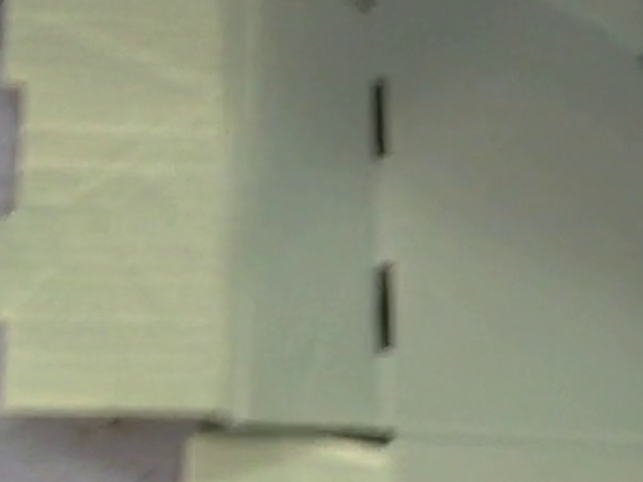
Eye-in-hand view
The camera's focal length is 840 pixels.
What's the distance from my viewpoint to the paper box near [466, 285], in centimetres? Round it.
21
What's the distance from my viewpoint to the surface at [339, 365], in centimetres? Round it.
17
What's the distance from my viewpoint to the surface at [131, 305], in centimetres? Round it.
15
What's the distance from my viewpoint to the surface at [294, 365], in centimetres? Round it.
16
What's the distance from my viewpoint to the surface at [624, 219], in centimetres? Round it.
27
